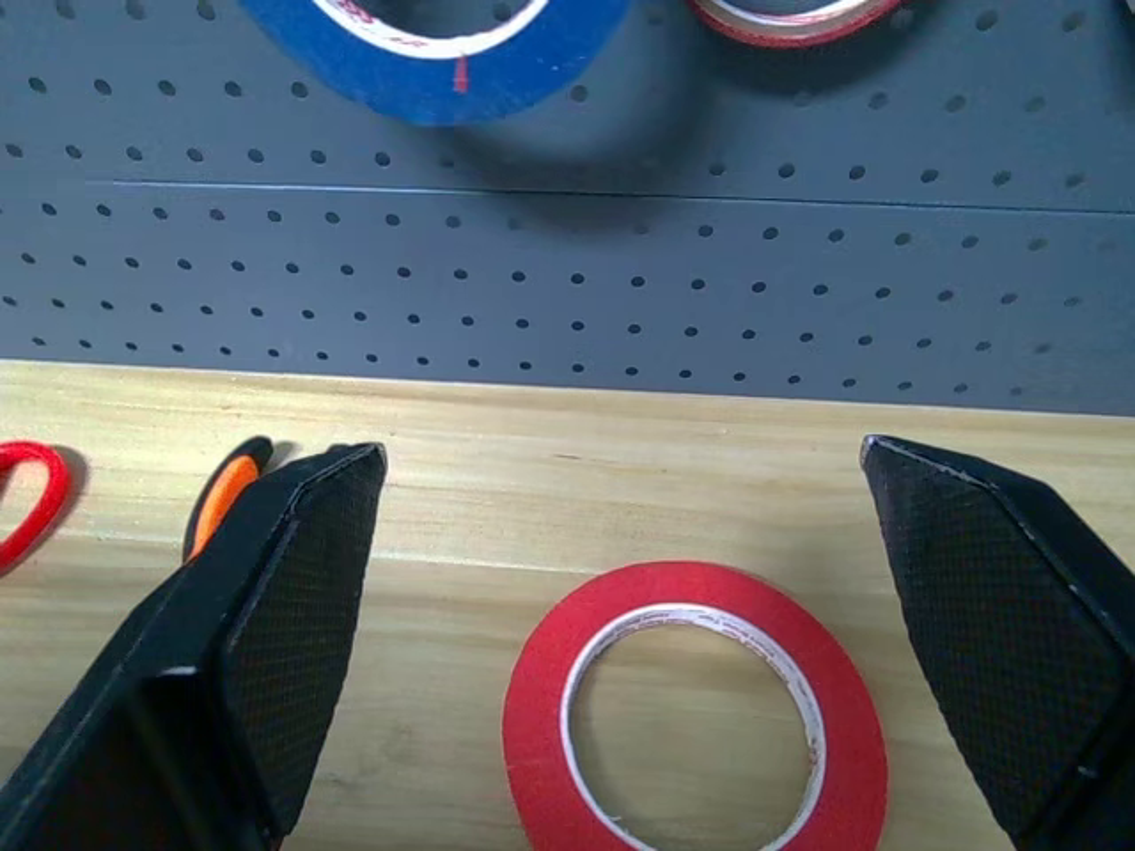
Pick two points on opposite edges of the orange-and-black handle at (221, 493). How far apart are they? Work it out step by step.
Real span ≈ 5.1 cm
Edge pixels: (184, 540), (265, 439)
Span in the image = √((265 − 184)² + (540 − 439)²) = 129 px
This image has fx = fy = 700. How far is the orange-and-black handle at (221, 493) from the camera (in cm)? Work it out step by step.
Depth = focal length × real span / span in the image = 700 × 5.1 / 129 = 27.7 cm
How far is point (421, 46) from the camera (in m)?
0.17
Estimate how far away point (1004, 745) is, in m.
0.07
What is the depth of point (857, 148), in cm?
24.1
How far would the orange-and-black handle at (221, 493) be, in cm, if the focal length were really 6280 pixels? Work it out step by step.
Depth = focal length × real span / span in the image = 6280 × 5.1 / 129 = 248.3 cm
